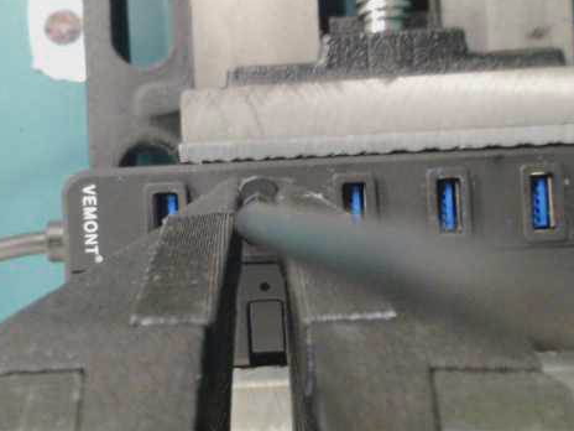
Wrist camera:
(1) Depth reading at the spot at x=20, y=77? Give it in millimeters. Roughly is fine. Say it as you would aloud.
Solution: Two hundred thirty-three millimetres
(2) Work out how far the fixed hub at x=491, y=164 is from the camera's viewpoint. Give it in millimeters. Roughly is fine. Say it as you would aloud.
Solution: One hundred seventy-nine millimetres
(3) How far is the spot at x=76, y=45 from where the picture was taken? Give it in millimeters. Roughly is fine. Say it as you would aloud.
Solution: Two hundred thirty-three millimetres
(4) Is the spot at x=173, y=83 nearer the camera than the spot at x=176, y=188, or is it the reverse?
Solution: The spot at x=176, y=188
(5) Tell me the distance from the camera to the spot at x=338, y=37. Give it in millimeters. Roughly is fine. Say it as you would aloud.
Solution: One hundred eighty-five millimetres
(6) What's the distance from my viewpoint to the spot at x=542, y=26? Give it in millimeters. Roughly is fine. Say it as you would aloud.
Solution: Two hundred six millimetres
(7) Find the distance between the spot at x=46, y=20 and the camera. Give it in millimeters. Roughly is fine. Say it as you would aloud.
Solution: Two hundred thirty-three millimetres
